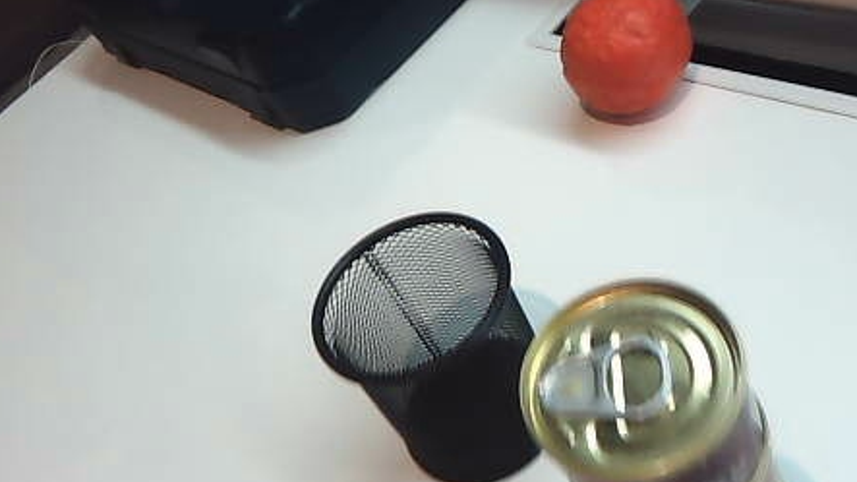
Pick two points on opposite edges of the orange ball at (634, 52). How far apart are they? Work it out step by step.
Physical size ≈ 7.5 cm
Edges: (560, 52), (693, 52)
Size in the image = 693 − 560 = 133 px
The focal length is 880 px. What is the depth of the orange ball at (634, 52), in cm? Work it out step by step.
Distance from the camera = focal length × physical size ÷ size in the image = 880 × 7.5 ÷ 133 = 49.6 cm
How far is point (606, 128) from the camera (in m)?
0.538
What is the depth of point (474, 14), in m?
0.672
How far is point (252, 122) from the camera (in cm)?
70.0
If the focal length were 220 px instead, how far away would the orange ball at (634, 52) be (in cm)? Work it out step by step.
Distance from the camera = focal length × physical size ÷ size in the image = 220 × 7.5 ÷ 133 = 12.4 cm
